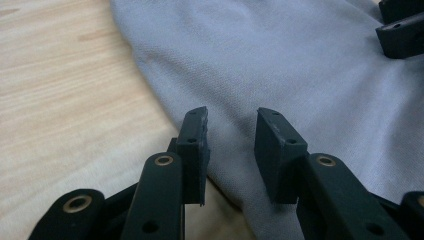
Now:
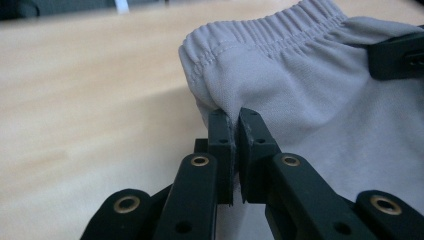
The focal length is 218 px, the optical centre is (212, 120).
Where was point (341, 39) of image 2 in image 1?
out of view
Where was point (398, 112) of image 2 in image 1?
out of view
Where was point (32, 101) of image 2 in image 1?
out of view
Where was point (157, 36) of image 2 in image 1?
out of view
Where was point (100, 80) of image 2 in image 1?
out of view
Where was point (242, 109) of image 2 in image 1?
moved
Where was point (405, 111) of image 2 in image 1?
out of view
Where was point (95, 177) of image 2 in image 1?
[47, 22]
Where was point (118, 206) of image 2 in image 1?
on the gripper
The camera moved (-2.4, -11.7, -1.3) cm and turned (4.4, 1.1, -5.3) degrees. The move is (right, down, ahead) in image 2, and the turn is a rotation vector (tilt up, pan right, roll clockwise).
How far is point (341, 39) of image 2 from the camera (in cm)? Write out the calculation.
Match in image 1: out of view, so can't triangulate
Depth ≈ 13.3 cm
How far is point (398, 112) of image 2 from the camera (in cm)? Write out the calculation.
Match in image 1: out of view, so can't triangulate
Depth ≈ 12.9 cm
